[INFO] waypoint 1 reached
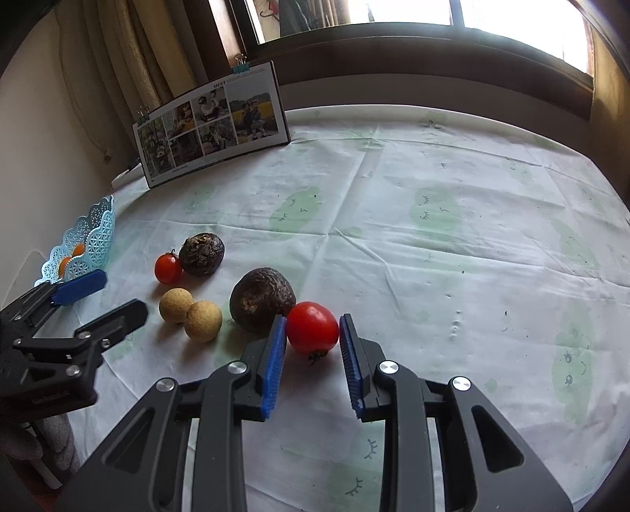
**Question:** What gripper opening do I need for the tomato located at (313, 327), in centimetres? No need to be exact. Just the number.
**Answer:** 3

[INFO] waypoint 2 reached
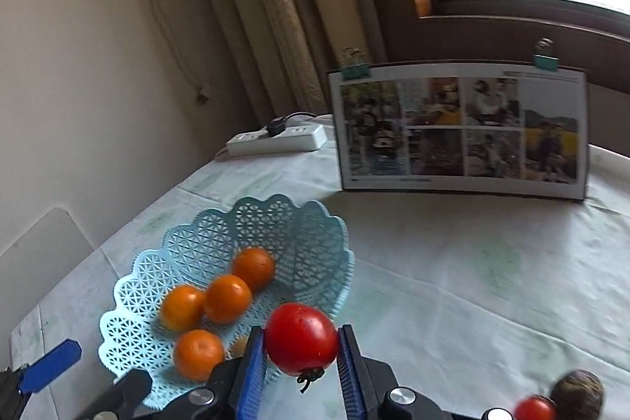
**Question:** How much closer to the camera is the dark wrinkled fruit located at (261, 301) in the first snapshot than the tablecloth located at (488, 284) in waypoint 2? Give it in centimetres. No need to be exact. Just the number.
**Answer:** 9

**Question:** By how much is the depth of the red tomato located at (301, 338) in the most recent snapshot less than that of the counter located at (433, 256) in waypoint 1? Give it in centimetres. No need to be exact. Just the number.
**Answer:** 5

